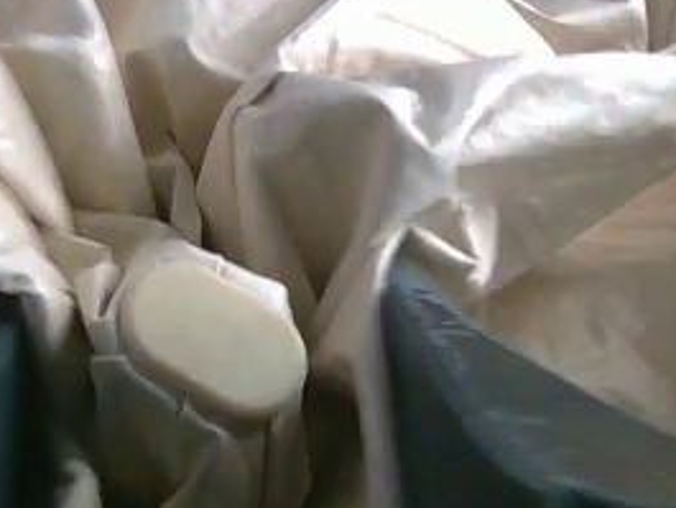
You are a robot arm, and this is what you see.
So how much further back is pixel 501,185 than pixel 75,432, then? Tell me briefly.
The difference in camera distance, pixel 501,185 minus pixel 75,432, is 2.4cm.

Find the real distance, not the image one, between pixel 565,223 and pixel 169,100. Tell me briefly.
The real-world distance between pixel 565,223 and pixel 169,100 is approximately 6.4cm.

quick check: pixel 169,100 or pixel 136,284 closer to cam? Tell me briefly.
The nearer to the camera, of pixel 169,100 and pixel 136,284, is pixel 136,284.

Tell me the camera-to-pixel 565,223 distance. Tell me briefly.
Pixel 565,223 appears at a camera distance of 15.9cm.

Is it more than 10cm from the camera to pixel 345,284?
Yes

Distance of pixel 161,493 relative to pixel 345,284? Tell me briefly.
The distance separating pixel 345,284 and pixel 161,493 is roughly 3.5cm.

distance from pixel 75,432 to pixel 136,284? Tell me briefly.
The 3D distance between pixel 75,432 and pixel 136,284 comes to 2.0cm.

